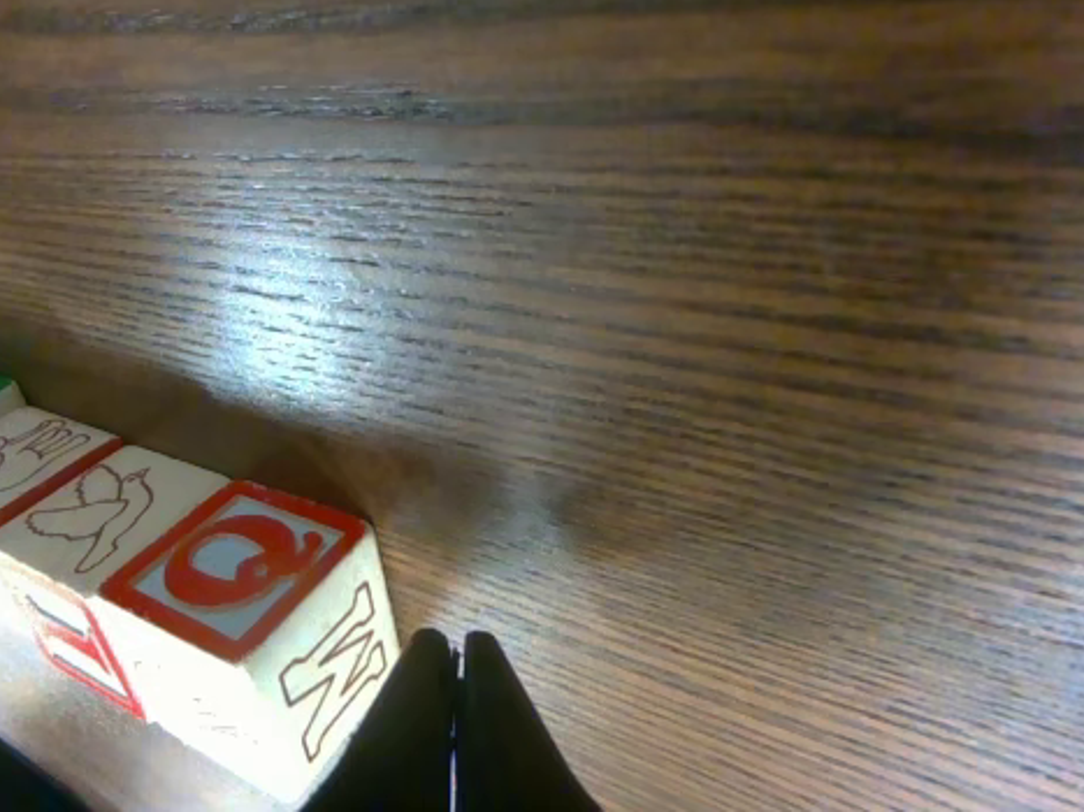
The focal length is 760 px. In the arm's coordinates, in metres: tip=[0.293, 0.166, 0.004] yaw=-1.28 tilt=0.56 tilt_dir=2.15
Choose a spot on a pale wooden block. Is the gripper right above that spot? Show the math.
Pale wooden block: at (258, 650)
Going straight down, the gripper lands at: (504, 592)
Error right in the picture ≈ -0.022 m
Error up in the picture ≈ 0.001 m
Picture right, in the arm's axes = (cos(yaw), sin(yaw)) = (cos(-1.28), sin(-1.28)) = (0.287, -0.958)
Picture up, in the arm's axes = (-sin(yaw), cos(yaw)) = (0.958, 0.287)
Move = error right · picture right + error up · picture up = -0.022 · (0.287, -0.958) + 0.001 · (0.958, 0.287) = (-0.005, 0.021) m
Goal = tip + move = (0.293, 0.166) + (-0.005, 0.021) = (0.288, 0.187) m
Distance to move = √((-0.005)² + 0.021²) = 0.022 m
Lined up (within 0.02 m)? 0.022 ≥ 0.02, so no
